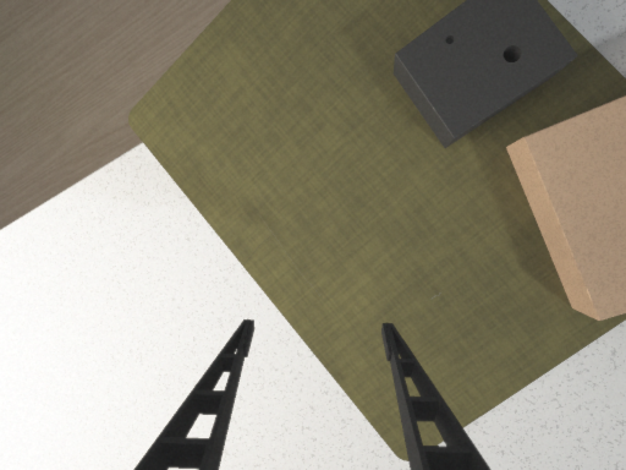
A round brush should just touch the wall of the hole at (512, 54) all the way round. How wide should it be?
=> Approximately 1 cm
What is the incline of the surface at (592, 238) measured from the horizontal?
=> Approximately 0 degrees
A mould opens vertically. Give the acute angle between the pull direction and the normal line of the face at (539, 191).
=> Approximately 89 degrees
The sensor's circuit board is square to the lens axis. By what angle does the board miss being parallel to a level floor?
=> Approximately 12 degrees
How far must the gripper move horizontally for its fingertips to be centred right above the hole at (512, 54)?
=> Approximately 17 cm
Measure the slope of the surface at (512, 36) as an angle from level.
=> Approximately 0 degrees
